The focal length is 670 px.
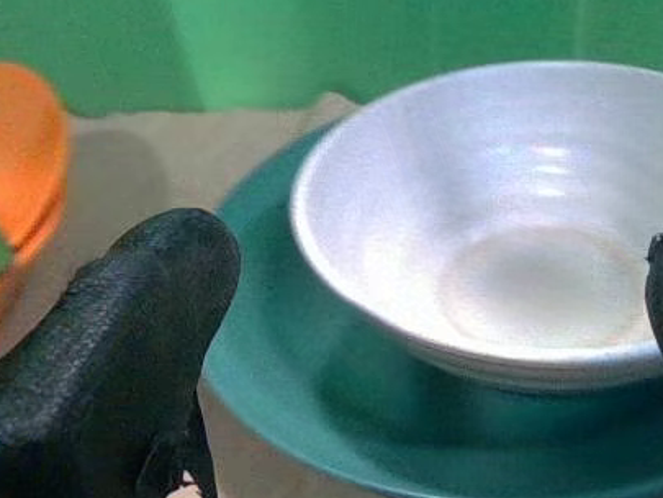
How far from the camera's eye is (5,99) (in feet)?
1.08

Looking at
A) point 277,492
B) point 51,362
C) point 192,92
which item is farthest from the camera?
point 192,92

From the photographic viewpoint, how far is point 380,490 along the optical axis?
0.561 ft

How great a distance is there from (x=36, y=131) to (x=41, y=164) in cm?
2.8

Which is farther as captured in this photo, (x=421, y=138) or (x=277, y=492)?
(x=421, y=138)

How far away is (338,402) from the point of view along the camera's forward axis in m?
0.21

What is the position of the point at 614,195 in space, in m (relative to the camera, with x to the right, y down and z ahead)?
(0.101, -0.019, 0.230)

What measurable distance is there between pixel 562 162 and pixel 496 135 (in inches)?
1.06

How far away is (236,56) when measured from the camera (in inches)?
15.56

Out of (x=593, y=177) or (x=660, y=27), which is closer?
(x=593, y=177)

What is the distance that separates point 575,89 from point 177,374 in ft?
0.67

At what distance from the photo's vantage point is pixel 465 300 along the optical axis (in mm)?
231

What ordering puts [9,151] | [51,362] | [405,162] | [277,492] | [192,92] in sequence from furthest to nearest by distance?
[192,92], [9,151], [405,162], [277,492], [51,362]

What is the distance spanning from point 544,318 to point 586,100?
0.275 ft

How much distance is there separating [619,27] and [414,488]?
0.27m

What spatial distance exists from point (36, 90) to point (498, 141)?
0.22 meters

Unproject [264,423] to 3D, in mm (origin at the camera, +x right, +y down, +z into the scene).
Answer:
(-18, 49, 194)

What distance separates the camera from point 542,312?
0.22 meters

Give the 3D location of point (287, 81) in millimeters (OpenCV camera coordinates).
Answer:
(-26, -101, 397)

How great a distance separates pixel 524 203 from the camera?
0.817ft

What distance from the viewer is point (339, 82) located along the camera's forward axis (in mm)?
390

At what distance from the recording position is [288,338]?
0.24 m

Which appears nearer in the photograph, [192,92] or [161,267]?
[161,267]
